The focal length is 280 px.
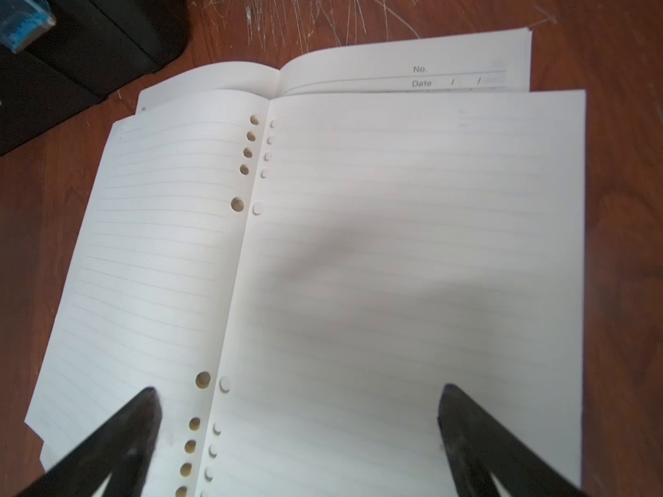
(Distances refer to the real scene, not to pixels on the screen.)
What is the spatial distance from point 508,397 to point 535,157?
9.6 centimetres

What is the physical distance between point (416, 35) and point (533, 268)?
131mm

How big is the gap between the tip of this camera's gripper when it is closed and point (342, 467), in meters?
0.05

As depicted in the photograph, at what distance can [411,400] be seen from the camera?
0.12 metres

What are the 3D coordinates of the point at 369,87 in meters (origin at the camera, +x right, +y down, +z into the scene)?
(0.020, -0.084, 0.157)

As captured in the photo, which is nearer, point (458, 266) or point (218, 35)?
point (458, 266)

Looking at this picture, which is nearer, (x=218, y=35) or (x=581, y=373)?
(x=581, y=373)

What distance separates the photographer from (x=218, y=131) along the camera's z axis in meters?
0.17

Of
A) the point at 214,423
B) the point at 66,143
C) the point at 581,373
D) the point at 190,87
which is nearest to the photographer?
the point at 581,373

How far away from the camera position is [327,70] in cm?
16.6

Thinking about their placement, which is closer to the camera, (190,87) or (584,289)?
(584,289)

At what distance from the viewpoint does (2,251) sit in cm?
22.8

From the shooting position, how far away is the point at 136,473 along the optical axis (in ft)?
0.25

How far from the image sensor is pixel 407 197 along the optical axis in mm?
140

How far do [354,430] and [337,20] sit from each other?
218mm

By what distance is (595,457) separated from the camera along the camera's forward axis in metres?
0.12

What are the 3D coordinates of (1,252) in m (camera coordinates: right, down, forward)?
(-0.308, 0.004, 0.228)

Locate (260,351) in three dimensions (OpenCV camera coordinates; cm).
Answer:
(-3.8, 5.0, 14.3)

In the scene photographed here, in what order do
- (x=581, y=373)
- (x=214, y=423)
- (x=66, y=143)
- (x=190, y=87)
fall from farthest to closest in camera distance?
(x=66, y=143)
(x=190, y=87)
(x=214, y=423)
(x=581, y=373)

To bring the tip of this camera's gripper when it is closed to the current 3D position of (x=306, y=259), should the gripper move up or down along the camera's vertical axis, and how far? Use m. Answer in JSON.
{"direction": "up", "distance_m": 0.044}

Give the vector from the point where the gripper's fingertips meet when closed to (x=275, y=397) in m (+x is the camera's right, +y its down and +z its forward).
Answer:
(-0.018, 0.020, 0.042)

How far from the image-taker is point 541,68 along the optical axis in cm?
14.3

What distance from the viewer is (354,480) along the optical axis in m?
0.12

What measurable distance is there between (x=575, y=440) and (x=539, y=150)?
10.8 centimetres

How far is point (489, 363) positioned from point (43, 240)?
1.088 ft

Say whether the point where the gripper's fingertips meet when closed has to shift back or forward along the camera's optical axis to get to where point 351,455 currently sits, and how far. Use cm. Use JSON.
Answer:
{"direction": "forward", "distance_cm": 3.1}

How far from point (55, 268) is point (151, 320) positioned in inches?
5.22
